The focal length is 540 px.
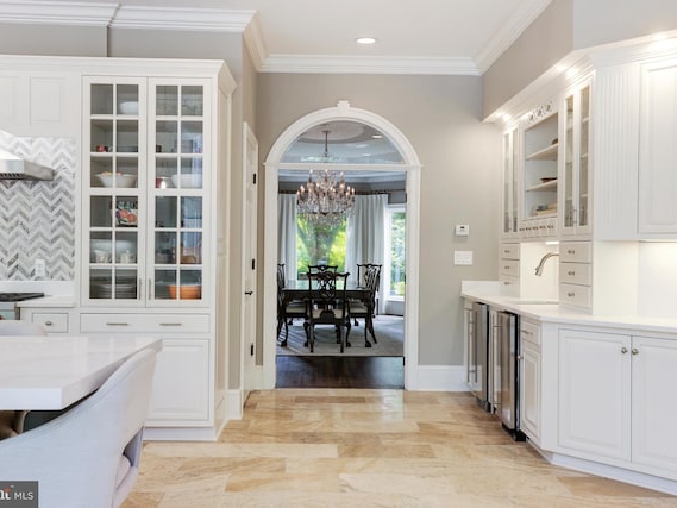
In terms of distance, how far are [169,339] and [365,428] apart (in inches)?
56.4

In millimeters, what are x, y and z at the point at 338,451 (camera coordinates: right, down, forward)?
(0, 1188, 3272)

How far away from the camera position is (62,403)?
1.33m

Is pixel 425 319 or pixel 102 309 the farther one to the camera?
pixel 425 319

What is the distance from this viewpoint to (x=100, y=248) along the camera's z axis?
3.39 meters

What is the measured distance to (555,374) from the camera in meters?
3.04

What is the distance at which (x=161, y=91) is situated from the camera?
11.1 feet

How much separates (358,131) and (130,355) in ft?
19.3

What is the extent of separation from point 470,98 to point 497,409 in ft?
8.59

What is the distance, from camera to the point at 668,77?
116 inches

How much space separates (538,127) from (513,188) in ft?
1.69

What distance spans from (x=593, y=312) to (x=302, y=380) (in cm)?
275

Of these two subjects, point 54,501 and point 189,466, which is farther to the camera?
point 189,466

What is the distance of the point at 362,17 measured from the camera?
3790mm

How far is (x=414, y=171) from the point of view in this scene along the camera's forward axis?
4.72 m

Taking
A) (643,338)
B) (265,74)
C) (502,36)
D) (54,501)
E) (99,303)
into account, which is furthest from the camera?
(265,74)

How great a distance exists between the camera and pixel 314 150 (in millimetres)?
8600

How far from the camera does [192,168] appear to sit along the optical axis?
342 cm

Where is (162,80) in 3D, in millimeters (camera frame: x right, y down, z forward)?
(-1092, -1078, 3369)

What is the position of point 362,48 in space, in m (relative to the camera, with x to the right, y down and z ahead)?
(0.19, -1.66, 4.39)

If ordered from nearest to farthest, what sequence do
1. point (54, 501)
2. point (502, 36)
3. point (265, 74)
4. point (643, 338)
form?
point (54, 501), point (643, 338), point (502, 36), point (265, 74)

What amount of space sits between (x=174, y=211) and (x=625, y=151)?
105 inches

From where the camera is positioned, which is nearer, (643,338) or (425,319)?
(643,338)
